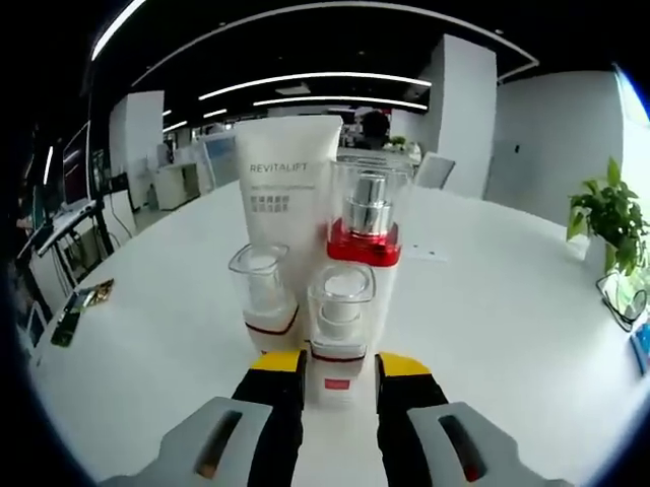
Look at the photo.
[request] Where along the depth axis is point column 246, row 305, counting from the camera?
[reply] 10.6 cm.
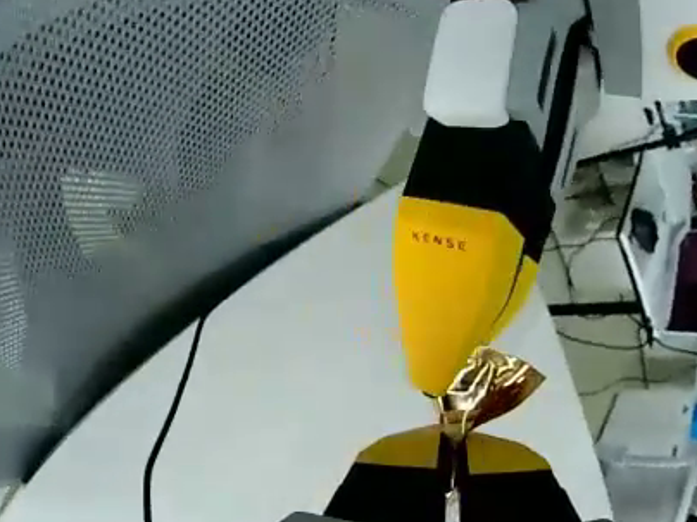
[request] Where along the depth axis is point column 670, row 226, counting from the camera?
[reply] 58.4 cm.
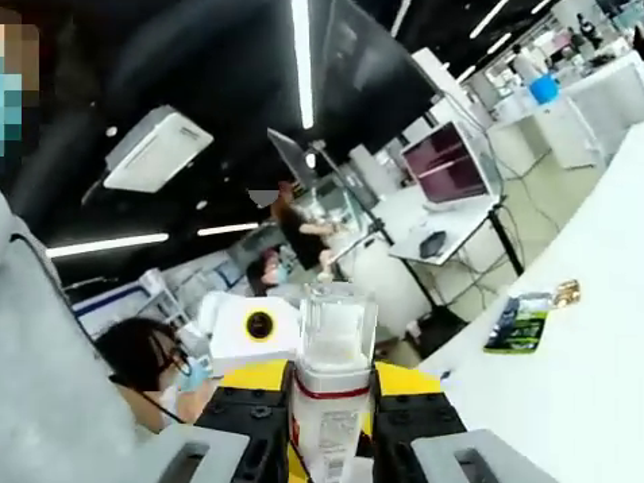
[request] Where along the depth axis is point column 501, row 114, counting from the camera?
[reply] 265.3 cm.
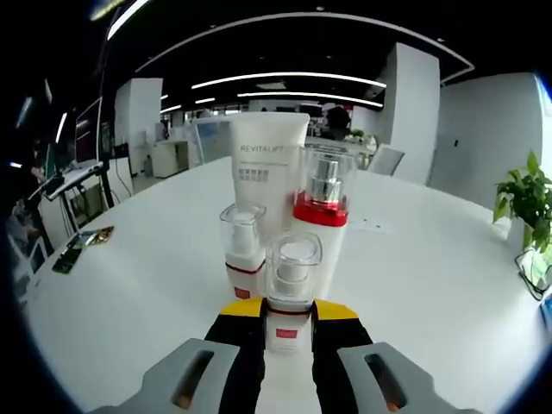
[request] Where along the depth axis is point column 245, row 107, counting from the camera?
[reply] 459.0 cm.
